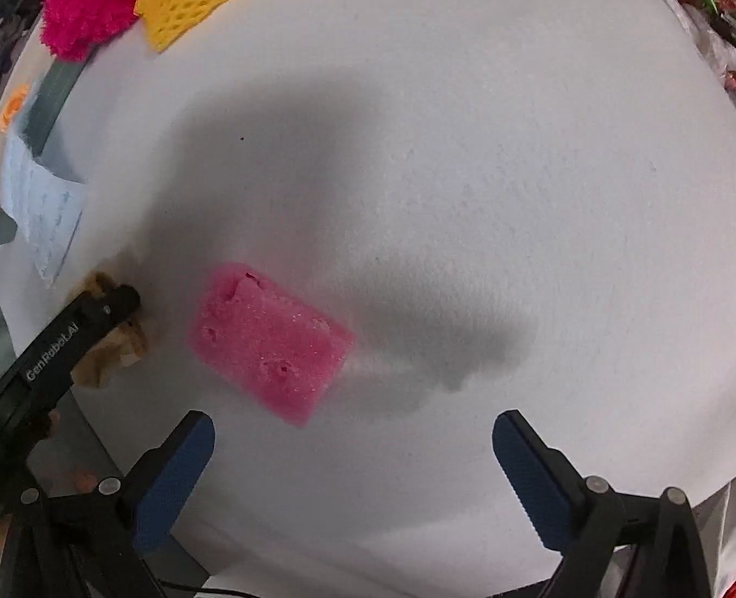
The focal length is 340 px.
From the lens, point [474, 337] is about 144 millimetres away.
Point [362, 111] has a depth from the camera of 136 millimetres.
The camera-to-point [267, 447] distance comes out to 187 millimetres.
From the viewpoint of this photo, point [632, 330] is 123 millimetres away.
